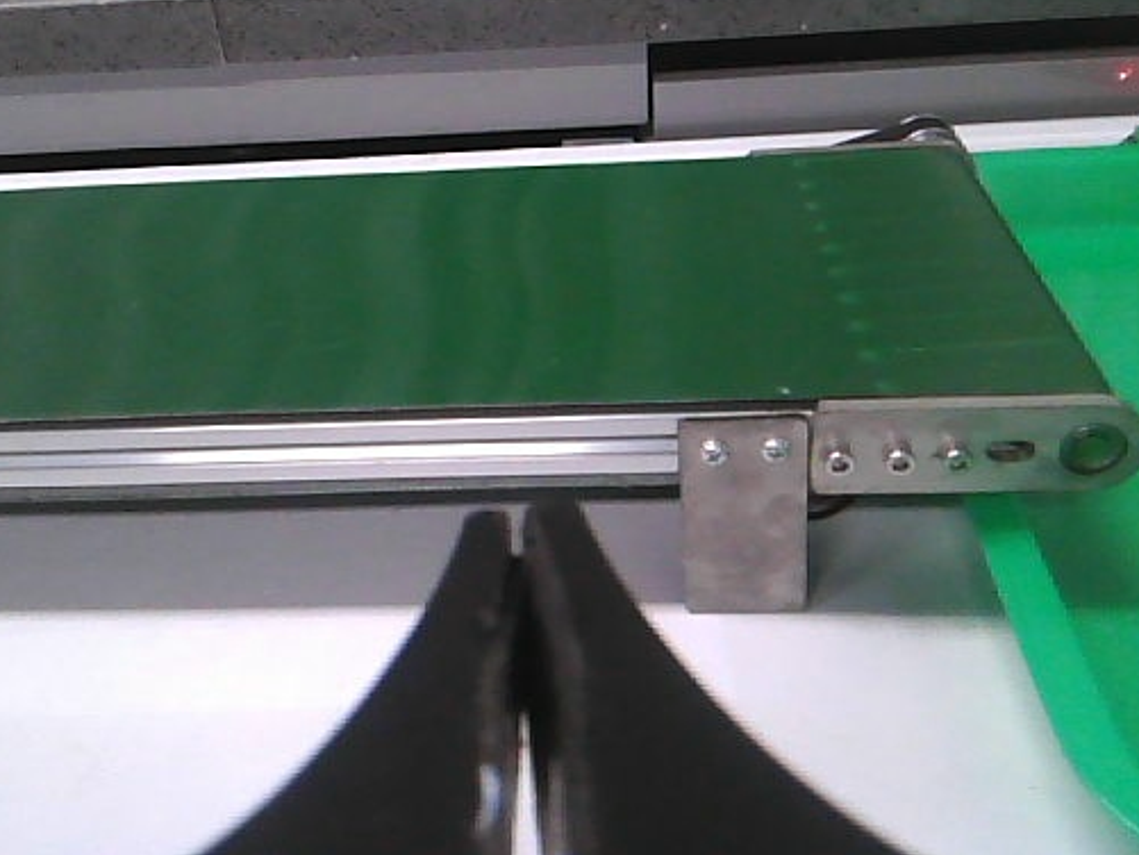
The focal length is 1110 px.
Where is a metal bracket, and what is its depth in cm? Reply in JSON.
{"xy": [742, 465], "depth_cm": 28.9}
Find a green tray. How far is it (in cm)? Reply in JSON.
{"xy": [1121, 583], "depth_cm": 30.5}
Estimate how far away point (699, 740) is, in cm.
7.2
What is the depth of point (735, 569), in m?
0.309
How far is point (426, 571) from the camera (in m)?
0.348
